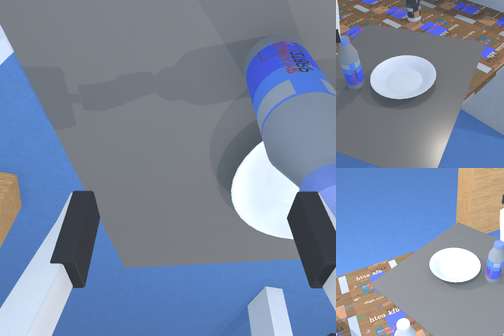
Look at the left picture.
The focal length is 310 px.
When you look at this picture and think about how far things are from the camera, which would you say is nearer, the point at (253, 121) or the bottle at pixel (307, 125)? bottle at pixel (307, 125)
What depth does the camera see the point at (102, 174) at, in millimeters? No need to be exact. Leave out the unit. 354
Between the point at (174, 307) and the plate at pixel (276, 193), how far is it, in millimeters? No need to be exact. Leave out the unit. 2039
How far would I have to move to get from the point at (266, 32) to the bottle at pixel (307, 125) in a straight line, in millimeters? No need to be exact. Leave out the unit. 115
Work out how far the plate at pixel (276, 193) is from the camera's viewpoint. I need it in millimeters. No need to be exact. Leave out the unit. 355
